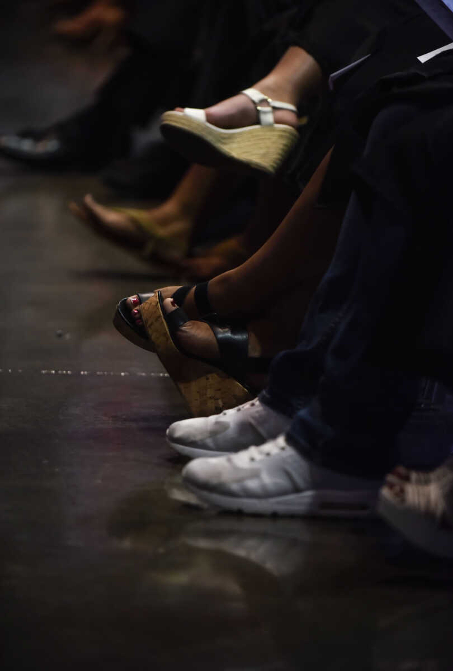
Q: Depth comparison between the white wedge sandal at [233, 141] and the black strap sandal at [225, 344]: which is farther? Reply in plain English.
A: That would be the white wedge sandal.
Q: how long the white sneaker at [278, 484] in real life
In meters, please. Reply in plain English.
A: Around 0.26 m long.
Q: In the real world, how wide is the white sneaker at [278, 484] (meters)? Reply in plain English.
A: 0.10 m
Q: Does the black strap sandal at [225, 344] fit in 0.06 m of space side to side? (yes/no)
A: No.
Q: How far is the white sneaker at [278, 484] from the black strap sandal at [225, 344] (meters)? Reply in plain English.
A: Just about 0.37 m.
